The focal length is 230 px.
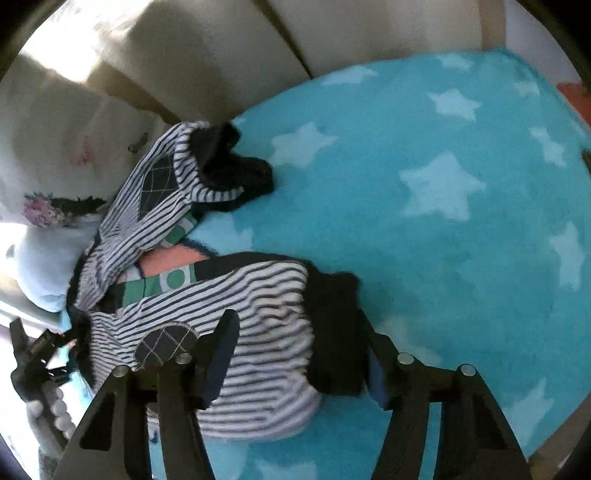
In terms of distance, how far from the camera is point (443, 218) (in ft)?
0.373

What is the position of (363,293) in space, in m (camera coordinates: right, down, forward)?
(0.039, 0.022, 0.121)

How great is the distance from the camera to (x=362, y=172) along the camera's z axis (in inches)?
5.68

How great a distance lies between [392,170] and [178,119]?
0.265 meters

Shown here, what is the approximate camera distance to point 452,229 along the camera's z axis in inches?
4.31

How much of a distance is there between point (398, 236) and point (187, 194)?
0.159 meters

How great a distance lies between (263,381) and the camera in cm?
10.7

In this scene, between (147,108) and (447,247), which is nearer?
(447,247)

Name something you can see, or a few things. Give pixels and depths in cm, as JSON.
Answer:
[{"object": "turquoise star blanket", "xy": [443, 185], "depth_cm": 11.9}]

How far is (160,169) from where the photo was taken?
22.0 cm

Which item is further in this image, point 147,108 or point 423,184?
point 147,108

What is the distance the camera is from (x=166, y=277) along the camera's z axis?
0.188 m

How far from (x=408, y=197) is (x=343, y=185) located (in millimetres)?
45

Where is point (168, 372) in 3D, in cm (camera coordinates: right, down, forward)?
(-4.3, 4.2, 6.3)

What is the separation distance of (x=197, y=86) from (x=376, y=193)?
0.793 feet

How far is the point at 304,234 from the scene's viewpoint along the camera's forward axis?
0.148 m

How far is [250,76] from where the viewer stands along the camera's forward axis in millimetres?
207

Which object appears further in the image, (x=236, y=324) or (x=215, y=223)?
(x=215, y=223)
